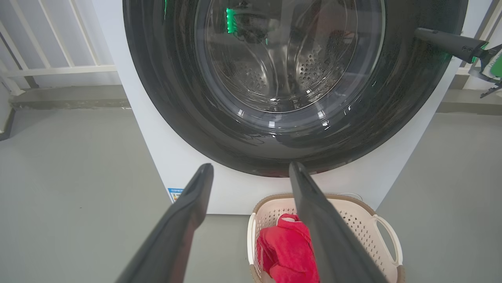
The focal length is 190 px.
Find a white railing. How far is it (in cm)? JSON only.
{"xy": [47, 59], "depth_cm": 104.3}
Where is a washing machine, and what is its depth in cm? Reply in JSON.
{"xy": [242, 192], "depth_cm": 51.4}
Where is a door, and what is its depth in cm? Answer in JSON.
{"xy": [164, 98], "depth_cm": 33.6}
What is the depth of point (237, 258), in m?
0.492
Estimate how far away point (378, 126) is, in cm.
33.9
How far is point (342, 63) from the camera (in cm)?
33.0
